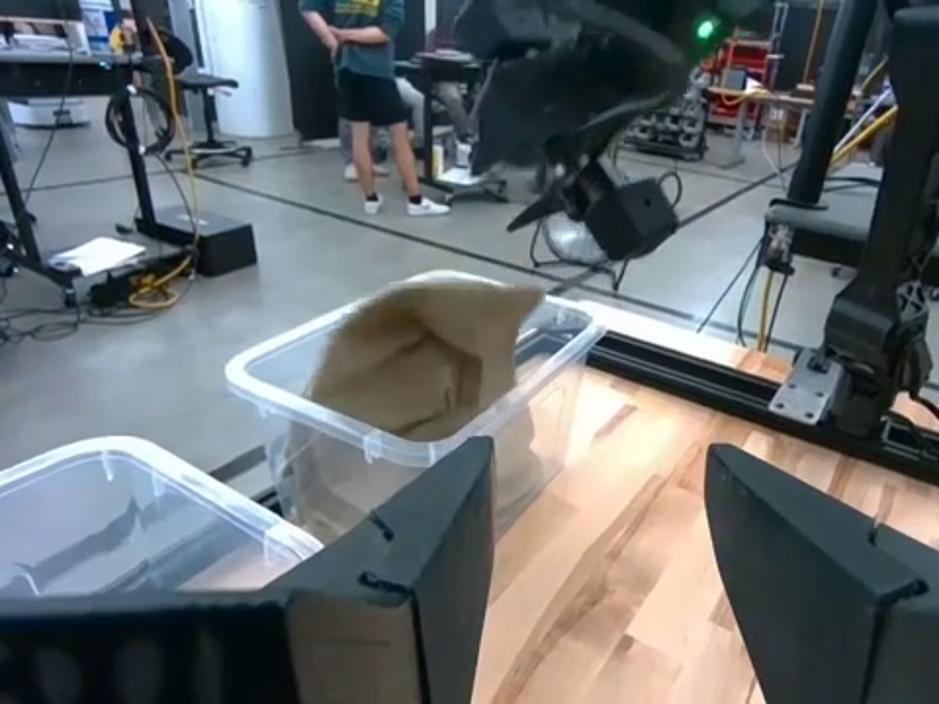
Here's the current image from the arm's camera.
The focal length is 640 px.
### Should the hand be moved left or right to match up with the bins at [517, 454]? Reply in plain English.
With the gripper as reference, the bins at [517, 454] sits to the left.

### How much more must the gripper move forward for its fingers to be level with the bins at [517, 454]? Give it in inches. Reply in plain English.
The forward offset of the bins at [517, 454] from the gripper's fingertips along the gripper's pointing direction is 13.3 in.

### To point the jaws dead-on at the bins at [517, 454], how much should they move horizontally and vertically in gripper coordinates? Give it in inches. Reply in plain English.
To line the gripper up with the bins at [517, 454] in its own frame, it should move 1.5 in to the left and 7.2 in down.

